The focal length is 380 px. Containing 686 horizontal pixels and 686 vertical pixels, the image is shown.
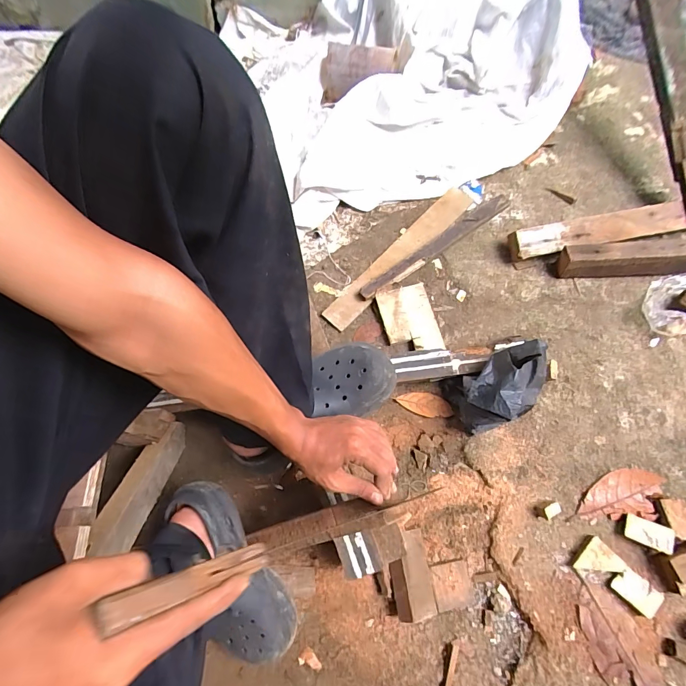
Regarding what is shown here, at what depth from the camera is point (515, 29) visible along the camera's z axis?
0.921 meters

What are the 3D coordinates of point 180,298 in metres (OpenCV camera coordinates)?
(-0.114, -0.031, 0.265)

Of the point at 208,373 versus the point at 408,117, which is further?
the point at 408,117

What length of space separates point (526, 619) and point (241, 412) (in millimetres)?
566

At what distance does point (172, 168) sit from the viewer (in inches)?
8.80

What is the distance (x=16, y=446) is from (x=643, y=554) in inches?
32.34

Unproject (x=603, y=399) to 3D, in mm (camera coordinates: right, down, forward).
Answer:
(473, 103, 684)

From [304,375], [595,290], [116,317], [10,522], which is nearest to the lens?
[116,317]

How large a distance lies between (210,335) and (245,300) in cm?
6.3

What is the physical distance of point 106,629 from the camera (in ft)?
0.689

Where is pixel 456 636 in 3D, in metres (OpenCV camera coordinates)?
(0.175, 0.451, 0.577)

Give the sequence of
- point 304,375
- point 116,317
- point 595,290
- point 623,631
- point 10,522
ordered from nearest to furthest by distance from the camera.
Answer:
point 116,317
point 10,522
point 304,375
point 623,631
point 595,290

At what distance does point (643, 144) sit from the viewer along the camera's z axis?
90.3cm

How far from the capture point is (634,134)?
922 mm

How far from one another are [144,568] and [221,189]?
0.838ft

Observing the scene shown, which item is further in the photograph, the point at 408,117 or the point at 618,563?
the point at 408,117

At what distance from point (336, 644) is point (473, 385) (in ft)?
1.494

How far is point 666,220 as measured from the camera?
2.533 feet

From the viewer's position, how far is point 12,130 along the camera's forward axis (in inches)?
8.36

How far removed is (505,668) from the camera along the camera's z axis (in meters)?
0.556

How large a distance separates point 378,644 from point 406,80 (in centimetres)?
113.7

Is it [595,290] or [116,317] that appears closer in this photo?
[116,317]

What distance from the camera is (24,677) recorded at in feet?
0.624
